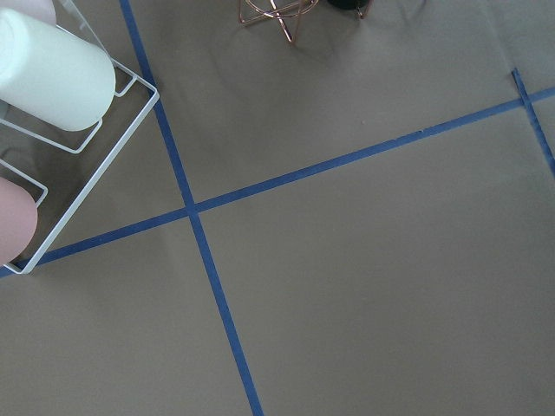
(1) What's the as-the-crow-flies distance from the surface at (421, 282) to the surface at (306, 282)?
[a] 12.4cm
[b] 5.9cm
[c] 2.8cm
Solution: a
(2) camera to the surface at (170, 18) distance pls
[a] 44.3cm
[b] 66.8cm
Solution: a
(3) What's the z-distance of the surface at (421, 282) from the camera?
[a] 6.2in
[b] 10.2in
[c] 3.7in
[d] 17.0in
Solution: d
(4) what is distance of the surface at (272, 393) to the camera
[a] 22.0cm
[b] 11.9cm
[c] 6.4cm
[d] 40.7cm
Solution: d
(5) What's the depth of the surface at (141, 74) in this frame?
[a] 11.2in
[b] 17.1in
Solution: b
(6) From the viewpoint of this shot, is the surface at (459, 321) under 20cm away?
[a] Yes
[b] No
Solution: b
